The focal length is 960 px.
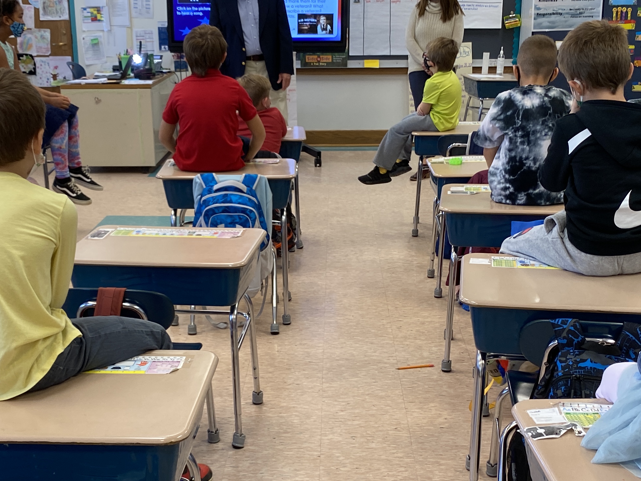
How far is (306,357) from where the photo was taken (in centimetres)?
393

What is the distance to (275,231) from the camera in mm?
4862

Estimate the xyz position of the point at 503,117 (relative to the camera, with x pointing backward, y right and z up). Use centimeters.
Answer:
(-387, 72, 48)

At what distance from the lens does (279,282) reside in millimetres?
4795

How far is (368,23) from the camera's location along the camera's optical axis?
29.4ft

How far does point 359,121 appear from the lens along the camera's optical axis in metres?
9.13

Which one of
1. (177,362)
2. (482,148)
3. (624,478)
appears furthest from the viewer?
(482,148)

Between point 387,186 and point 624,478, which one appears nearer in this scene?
point 624,478

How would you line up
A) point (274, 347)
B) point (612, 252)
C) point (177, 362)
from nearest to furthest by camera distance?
point (177, 362) → point (612, 252) → point (274, 347)

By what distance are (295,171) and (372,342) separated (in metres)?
0.90

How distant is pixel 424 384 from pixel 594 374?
1.48 metres

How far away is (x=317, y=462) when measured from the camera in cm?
298

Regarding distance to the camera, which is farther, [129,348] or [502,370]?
[502,370]

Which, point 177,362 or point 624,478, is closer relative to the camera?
point 624,478

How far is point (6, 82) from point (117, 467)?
0.85 meters

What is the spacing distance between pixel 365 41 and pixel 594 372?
280 inches

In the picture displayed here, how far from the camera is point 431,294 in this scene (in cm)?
477

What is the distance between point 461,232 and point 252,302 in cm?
126

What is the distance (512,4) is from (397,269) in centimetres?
445

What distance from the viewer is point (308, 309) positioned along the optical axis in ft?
15.0

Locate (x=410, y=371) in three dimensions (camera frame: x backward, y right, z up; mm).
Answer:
(-3768, 357, -519)

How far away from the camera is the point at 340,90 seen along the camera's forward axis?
29.7ft

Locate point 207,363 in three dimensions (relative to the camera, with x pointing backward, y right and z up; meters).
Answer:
(-1.98, -0.24, -0.26)
